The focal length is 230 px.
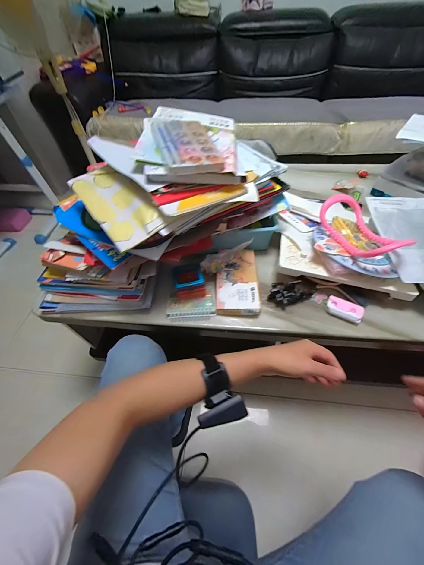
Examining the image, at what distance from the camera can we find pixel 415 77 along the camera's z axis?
4.837 feet

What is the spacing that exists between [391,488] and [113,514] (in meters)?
0.409

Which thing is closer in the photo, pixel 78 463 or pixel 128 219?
pixel 78 463

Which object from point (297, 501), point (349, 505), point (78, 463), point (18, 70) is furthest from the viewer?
point (18, 70)

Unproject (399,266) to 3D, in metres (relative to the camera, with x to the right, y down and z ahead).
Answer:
(0.382, -0.033, 0.467)

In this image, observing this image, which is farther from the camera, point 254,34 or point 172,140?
point 254,34

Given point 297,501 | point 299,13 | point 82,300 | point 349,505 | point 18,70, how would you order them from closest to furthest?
point 349,505
point 82,300
point 297,501
point 18,70
point 299,13

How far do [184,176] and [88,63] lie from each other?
175.2 cm

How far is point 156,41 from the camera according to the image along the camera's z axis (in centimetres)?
150.4

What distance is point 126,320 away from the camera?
0.522 meters

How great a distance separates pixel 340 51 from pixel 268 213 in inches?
68.72

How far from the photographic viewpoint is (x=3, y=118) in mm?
1072

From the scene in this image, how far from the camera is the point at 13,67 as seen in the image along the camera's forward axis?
101.7 cm

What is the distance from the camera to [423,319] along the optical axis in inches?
19.48

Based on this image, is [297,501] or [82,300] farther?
[297,501]

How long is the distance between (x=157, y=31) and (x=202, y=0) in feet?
1.090

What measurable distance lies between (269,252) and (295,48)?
5.363 ft

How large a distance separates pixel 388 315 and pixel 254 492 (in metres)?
0.614

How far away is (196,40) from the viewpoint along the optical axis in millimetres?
1485

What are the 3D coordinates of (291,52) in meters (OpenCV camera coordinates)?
(0.496, -1.438, 1.429)

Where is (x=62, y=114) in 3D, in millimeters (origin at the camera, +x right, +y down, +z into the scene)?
(-963, -1082, 1475)

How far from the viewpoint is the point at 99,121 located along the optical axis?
4.301ft

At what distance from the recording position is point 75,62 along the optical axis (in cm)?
141.9
